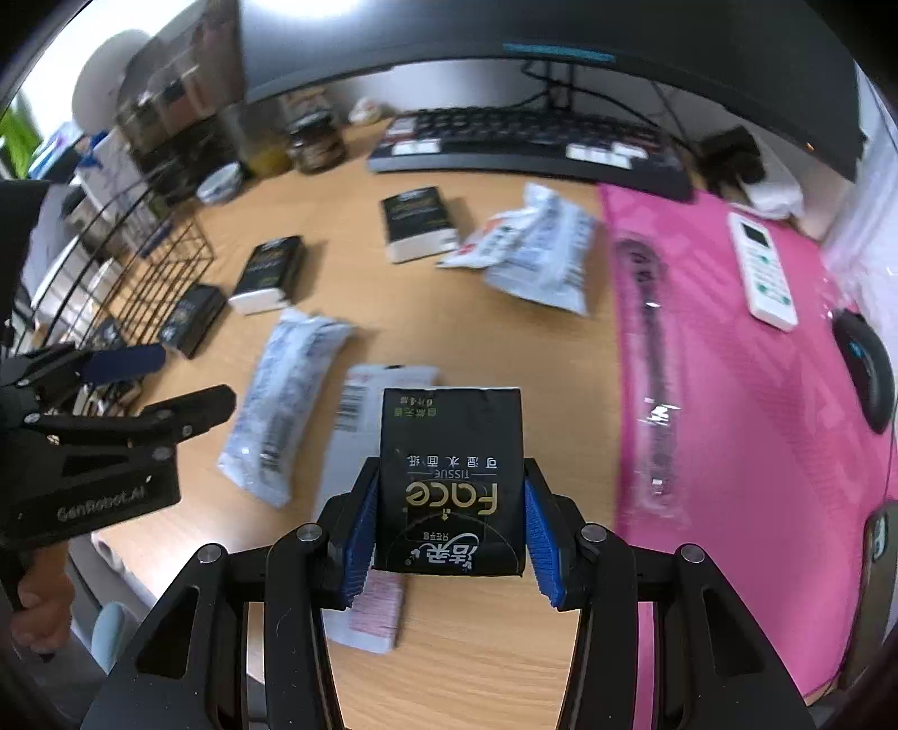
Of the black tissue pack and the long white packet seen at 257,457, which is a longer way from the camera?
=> The long white packet.
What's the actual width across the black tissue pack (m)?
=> 0.044 metres.
